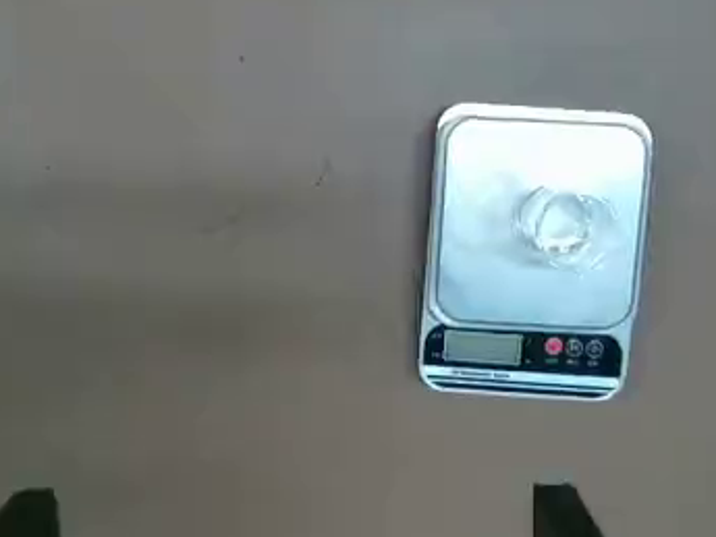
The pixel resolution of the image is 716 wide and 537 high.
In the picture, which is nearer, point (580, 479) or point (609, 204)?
point (609, 204)

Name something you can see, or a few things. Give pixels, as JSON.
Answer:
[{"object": "clear measuring cup", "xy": [563, 224]}]

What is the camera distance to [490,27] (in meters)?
0.547

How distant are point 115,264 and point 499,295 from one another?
0.272m

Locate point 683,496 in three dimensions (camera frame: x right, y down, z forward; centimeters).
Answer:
(24.1, 16.8, 61.0)

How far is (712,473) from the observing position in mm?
607

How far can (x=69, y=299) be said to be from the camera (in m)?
0.581

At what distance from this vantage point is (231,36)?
54.8 centimetres

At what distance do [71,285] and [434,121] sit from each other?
0.938 feet

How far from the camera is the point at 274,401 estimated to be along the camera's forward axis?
596 mm

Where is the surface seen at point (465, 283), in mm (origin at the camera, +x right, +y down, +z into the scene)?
(73, 9, 548)

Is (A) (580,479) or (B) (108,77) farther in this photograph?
(A) (580,479)

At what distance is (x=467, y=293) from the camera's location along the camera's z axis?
0.549 meters

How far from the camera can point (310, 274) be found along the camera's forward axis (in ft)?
1.901

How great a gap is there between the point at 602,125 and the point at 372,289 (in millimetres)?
194

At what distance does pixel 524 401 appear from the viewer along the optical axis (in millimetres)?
596

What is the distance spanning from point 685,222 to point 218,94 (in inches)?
13.51
